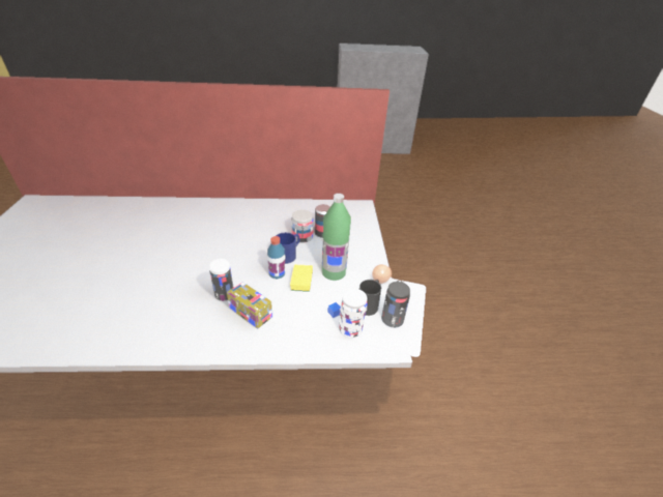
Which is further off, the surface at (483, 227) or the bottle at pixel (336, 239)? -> The surface at (483, 227).
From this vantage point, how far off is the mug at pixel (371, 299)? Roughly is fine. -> 113cm.
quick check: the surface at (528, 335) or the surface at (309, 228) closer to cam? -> The surface at (309, 228).
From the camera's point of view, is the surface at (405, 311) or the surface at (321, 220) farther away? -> The surface at (321, 220).
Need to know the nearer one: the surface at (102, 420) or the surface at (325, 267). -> The surface at (325, 267).
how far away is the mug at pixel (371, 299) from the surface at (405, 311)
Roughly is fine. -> 11cm.
